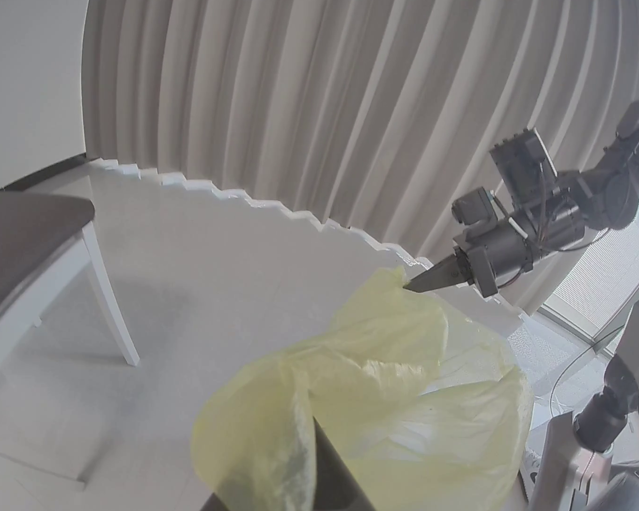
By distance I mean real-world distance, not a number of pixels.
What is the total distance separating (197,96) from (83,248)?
1.249 meters

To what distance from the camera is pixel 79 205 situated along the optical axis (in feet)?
0.813

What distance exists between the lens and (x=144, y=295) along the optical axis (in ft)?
2.142

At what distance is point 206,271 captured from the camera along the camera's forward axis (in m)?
0.835

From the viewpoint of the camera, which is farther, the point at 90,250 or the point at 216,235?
the point at 216,235

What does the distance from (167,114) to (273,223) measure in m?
0.931

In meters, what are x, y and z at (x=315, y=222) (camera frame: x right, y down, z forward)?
(-0.018, -0.193, 1.436)

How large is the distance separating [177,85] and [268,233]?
1.026 meters

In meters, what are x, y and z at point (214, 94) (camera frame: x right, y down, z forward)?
(-0.542, -0.912, 1.150)

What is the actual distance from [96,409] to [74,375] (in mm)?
122

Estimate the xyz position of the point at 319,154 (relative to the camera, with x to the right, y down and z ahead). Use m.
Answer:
(0.011, -0.526, 1.246)

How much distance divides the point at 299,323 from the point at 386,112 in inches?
40.78

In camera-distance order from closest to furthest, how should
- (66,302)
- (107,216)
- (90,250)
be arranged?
(90,250) → (66,302) → (107,216)

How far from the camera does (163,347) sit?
1.783 ft

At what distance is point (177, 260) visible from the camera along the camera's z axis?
831mm

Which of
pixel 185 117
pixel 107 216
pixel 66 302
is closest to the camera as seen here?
pixel 66 302

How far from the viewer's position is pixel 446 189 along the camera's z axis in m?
1.200

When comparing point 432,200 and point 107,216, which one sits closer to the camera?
point 107,216

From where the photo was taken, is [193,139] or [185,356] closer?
[185,356]

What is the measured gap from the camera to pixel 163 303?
2.155 ft

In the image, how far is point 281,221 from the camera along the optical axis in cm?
131.4

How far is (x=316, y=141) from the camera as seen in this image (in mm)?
1190

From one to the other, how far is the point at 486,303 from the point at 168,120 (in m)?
2.204
